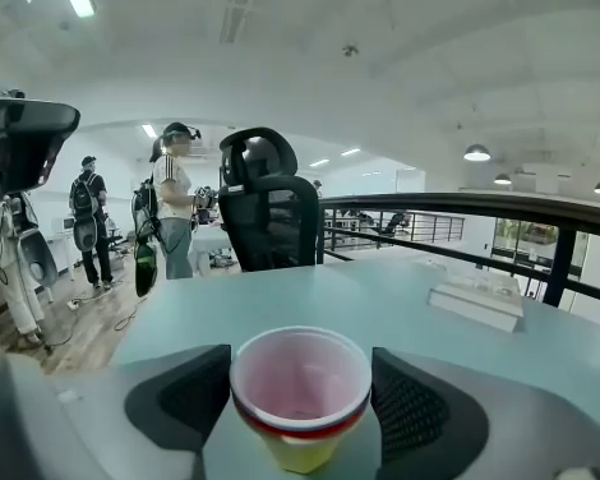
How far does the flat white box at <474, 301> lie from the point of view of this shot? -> roughly 0.26m
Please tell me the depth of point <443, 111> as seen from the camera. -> roughly 3.46m
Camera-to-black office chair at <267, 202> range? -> roughly 0.59m
